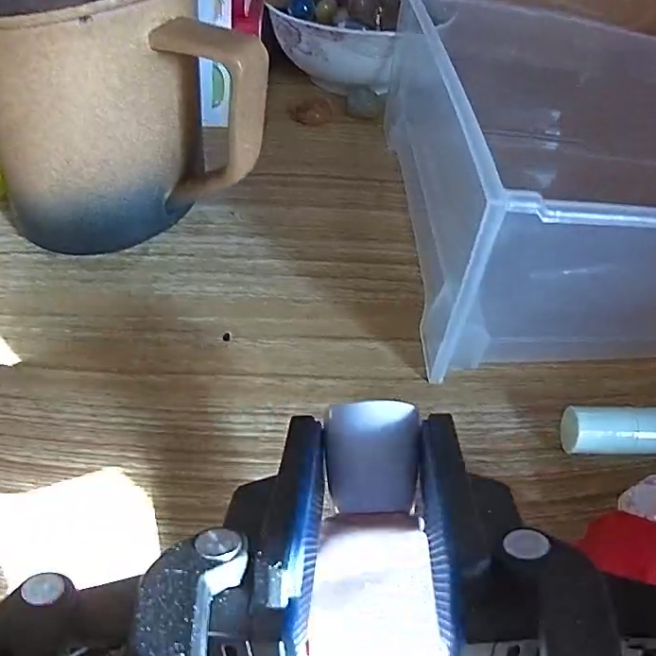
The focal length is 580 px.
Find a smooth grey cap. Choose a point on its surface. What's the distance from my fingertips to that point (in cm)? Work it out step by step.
Where the fingertips would meet: pixel (372, 438), depth ≈ 13.1 cm
Smooth grey cap: pixel (372, 453), depth ≈ 10.9 cm
Forward = object depth - fingertip depth = 10.9 - 13.1 = -2.2 cm
Right of the fingertips ≈ 0.0 cm
Down from the fingertips ≈ -0.3 cm
Straight-line distance = √(forward² + right² + down²) = √((-2.2)² + 0.0² + (-0.3)²) = 2.2 cm
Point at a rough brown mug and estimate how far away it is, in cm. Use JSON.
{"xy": [92, 84], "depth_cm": 15.6}
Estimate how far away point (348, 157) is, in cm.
27.4
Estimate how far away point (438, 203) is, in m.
0.190
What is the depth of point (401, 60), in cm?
25.0
